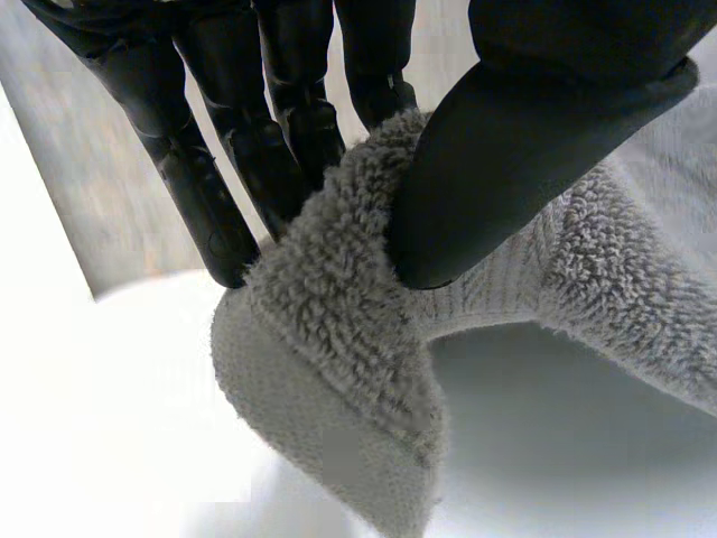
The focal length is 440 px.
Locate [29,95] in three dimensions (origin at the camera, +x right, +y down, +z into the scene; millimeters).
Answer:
(-411, -221, 543)

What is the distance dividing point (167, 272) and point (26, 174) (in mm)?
210

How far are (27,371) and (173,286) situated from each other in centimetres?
20.1

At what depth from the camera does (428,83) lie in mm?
618

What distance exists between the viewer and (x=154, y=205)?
61.7 cm

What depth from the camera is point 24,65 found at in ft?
1.742

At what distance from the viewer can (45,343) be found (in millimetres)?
503

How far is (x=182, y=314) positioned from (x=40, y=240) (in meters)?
0.203

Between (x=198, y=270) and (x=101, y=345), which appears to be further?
(x=198, y=270)

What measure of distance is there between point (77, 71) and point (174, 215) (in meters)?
0.208

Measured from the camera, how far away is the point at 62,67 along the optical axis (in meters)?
0.539

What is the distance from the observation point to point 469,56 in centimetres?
61.4

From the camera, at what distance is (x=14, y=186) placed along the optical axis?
20.35 inches

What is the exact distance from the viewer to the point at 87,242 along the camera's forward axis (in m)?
0.620

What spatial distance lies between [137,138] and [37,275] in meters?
0.211

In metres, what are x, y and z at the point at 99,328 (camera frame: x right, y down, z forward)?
(-0.317, 0.069, 0.532)

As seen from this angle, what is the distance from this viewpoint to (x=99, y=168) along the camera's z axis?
1.927ft

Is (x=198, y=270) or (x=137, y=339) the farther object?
(x=198, y=270)

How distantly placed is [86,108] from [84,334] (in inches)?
11.35

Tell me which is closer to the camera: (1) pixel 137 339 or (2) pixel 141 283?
(1) pixel 137 339

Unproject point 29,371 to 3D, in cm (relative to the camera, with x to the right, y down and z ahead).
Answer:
(-34.7, 10.4, 45.9)
